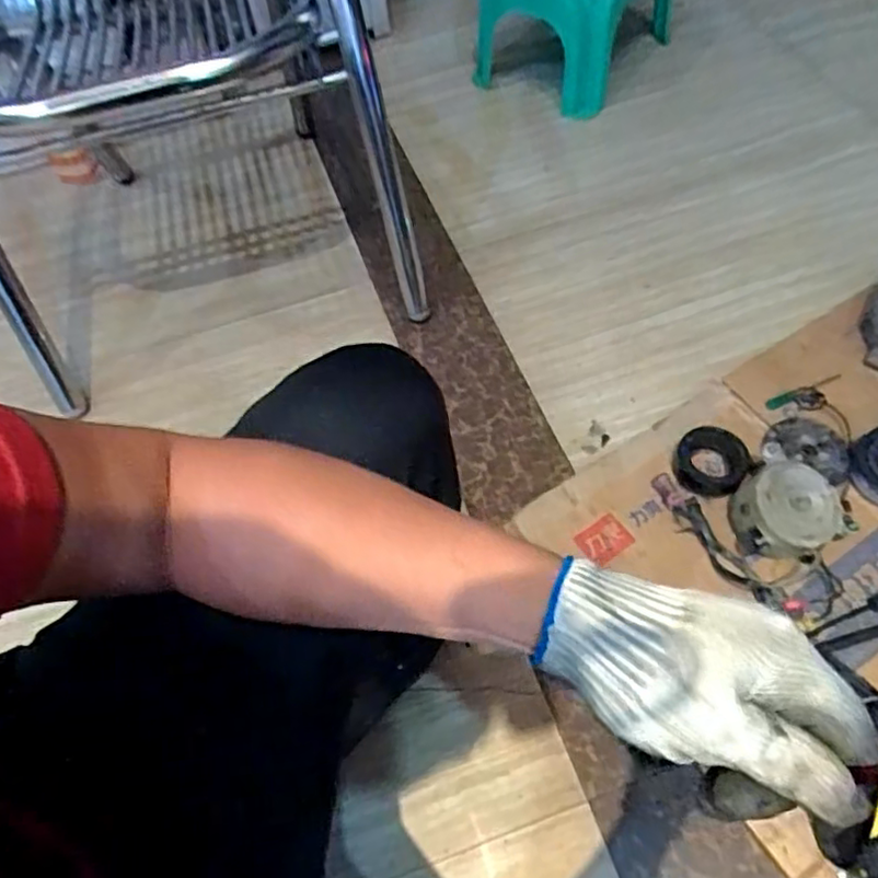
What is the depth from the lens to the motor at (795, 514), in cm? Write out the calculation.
Edge pixels: (727, 511), (844, 511)
Actual size across the view ≈ 13.4 cm
Size in pixels = 844 - 727 = 117 px
Focal length ≈ 700 px
Distance = focal length · actual size / size in pixels = 700 · 13.4 / 117 = 80.2 cm
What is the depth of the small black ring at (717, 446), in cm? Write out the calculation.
Edge pixels: (672, 461), (753, 461)
Actual size across the view ≈ 10.3 cm
Size in pixels = 753 - 672 = 81 px
Distance = focal length · actual size / size in pixels = 700 · 10.3 / 81 = 89.0 cm
